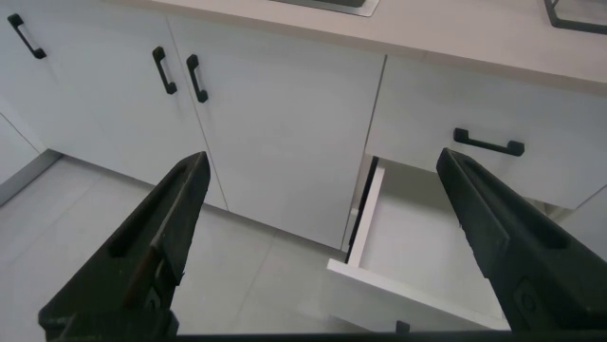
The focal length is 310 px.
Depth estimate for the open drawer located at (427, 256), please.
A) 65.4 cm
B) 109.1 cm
A) 65.4 cm

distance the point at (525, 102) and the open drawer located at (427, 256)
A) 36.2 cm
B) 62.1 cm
A) 36.2 cm

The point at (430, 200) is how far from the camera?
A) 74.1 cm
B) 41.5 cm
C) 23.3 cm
A) 74.1 cm

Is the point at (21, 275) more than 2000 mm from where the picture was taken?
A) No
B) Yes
A) No

